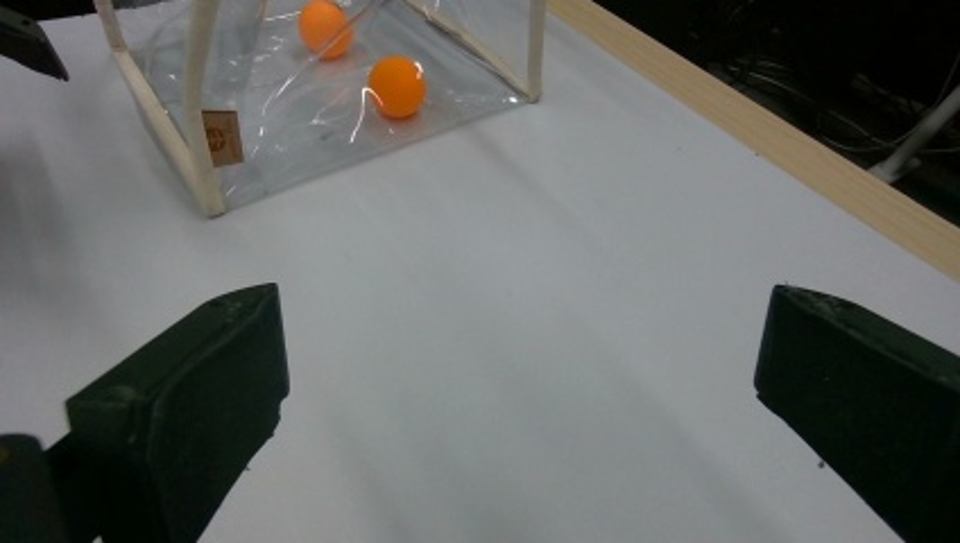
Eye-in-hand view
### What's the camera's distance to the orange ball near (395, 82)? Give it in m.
About 0.33 meters from the camera.

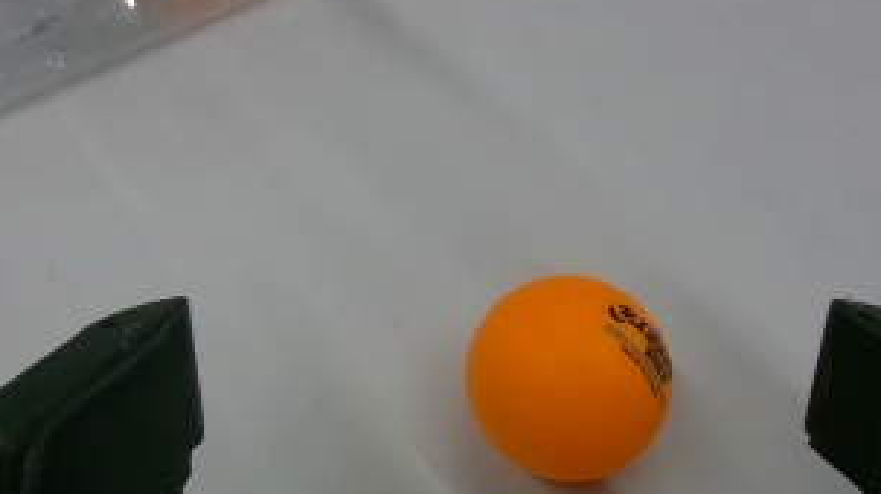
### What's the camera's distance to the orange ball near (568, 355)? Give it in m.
About 0.11 meters from the camera.

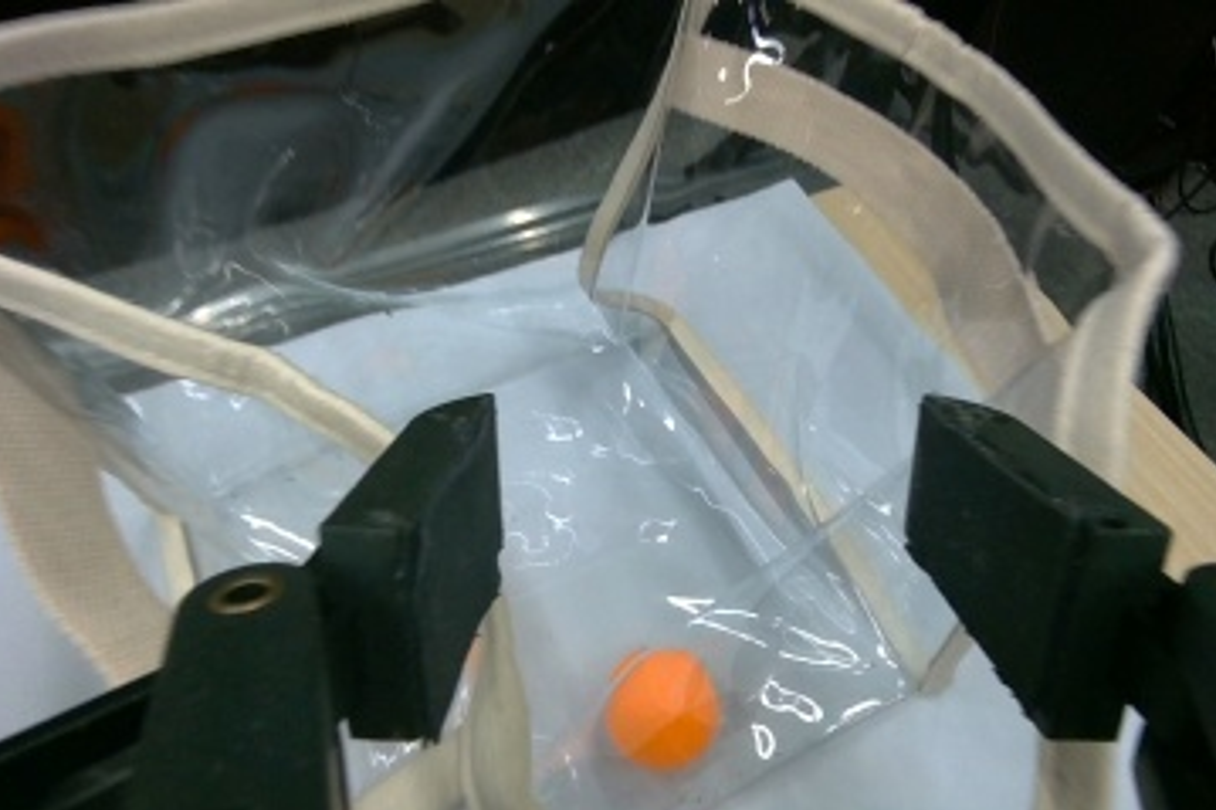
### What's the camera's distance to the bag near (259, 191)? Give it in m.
About 0.21 meters from the camera.

